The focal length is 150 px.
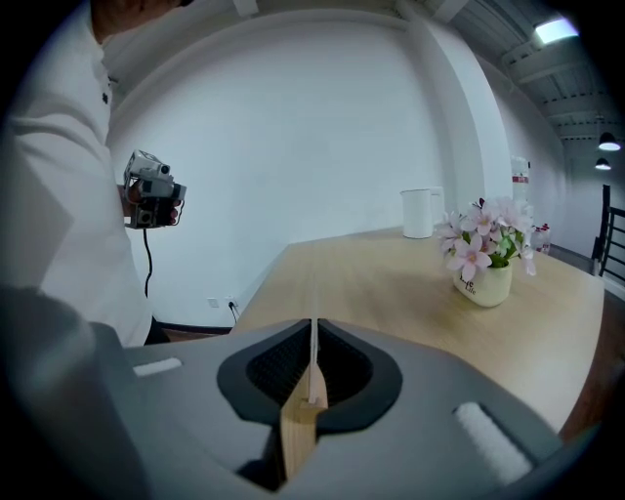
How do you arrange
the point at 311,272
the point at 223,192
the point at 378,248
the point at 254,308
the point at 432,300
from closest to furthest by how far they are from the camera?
the point at 432,300 → the point at 254,308 → the point at 311,272 → the point at 378,248 → the point at 223,192

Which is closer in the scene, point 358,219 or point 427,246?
point 427,246

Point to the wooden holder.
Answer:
(298,434)

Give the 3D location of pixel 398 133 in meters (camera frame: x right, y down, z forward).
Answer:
(0.549, -0.739, 0.731)

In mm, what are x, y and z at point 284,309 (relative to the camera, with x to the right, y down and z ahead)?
(-65, 137, 312)

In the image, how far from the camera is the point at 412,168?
79.3 centimetres

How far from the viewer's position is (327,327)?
0.096 meters

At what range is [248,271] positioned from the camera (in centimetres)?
100.4

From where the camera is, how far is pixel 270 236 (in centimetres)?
93.0

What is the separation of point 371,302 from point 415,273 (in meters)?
0.166

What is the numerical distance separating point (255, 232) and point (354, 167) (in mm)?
747

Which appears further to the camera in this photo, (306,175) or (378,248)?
(306,175)

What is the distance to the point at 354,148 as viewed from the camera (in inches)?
30.48

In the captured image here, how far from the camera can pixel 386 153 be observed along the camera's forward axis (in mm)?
776

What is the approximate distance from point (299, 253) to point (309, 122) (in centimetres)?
78.0

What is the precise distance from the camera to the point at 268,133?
748 millimetres

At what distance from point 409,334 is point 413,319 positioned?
0.114 ft

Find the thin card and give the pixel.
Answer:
[313,360]

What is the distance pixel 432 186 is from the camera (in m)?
0.818
